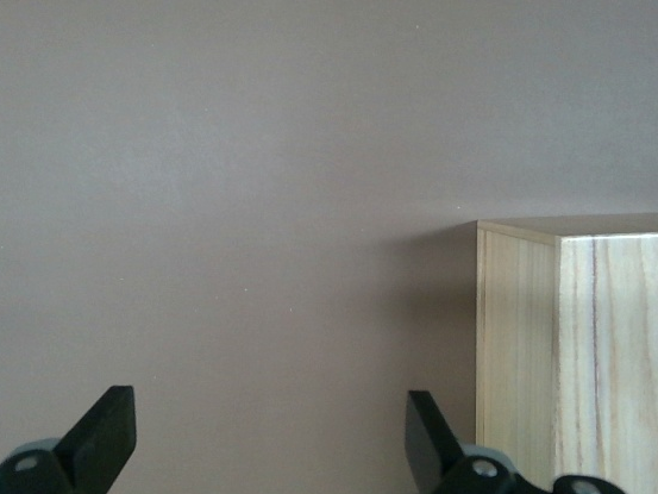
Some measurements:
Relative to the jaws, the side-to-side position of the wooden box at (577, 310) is 25 centimetres to the right.
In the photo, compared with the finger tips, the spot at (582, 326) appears higher.
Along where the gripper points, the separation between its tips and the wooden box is 24 centimetres.
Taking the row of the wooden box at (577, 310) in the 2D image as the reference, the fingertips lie below it.
